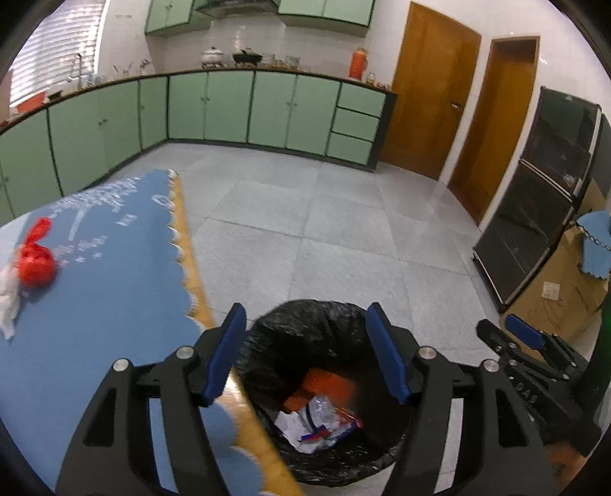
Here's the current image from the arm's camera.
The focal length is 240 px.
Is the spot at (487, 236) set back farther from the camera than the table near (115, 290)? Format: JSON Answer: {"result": true}
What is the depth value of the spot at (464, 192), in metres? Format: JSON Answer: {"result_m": 2.19}
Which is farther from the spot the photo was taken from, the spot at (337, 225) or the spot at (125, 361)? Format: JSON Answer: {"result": "spot at (337, 225)"}
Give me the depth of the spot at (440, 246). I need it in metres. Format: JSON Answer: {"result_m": 1.31}
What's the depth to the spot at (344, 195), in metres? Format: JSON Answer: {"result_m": 1.57}
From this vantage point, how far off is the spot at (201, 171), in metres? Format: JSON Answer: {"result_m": 1.54}
